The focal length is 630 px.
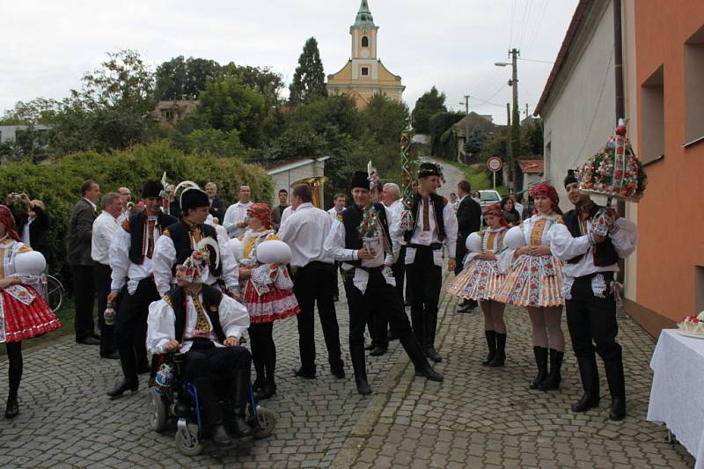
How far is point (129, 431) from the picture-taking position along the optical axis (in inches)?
205

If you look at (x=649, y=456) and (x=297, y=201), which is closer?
(x=649, y=456)

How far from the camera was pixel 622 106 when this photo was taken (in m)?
10.4

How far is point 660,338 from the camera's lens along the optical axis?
16.0 feet

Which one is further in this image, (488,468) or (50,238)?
(50,238)

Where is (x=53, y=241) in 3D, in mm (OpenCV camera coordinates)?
(-5236, 123, 11094)

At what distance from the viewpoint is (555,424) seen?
204 inches

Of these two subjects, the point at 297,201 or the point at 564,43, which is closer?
the point at 297,201

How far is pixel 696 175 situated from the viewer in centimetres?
707

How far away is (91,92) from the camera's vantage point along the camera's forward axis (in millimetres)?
35281

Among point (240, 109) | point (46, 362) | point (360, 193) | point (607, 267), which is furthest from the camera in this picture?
point (240, 109)

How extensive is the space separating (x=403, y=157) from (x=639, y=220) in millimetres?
4590

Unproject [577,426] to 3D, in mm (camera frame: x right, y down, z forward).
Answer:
(1826, 1552, 5121)

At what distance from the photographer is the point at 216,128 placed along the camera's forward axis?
163 ft

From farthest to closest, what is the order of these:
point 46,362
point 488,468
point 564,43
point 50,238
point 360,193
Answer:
point 564,43 → point 50,238 → point 46,362 → point 360,193 → point 488,468

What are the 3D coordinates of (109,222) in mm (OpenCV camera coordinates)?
(-2996, -152, 7824)

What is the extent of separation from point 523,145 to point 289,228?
48649 mm

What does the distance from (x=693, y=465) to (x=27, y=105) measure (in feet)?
223

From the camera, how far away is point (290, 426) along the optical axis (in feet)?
17.4

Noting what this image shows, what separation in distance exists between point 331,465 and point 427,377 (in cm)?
223

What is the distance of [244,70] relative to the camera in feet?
199

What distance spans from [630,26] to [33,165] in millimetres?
10523

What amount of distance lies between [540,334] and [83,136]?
84.8 ft
